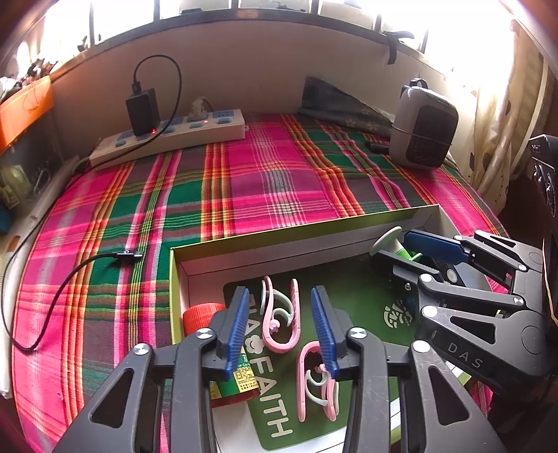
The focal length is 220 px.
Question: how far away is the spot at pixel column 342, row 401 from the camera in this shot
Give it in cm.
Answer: Depth: 10.0 centimeters.

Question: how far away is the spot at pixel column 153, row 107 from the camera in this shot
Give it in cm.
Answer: Depth: 23.8 centimeters.

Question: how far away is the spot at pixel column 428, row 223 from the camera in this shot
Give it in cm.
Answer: Depth: 19.0 centimeters.

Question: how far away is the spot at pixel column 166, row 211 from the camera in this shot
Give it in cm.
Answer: Depth: 18.8 centimeters.

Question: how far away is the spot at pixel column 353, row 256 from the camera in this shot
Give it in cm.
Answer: Depth: 17.0 centimeters.

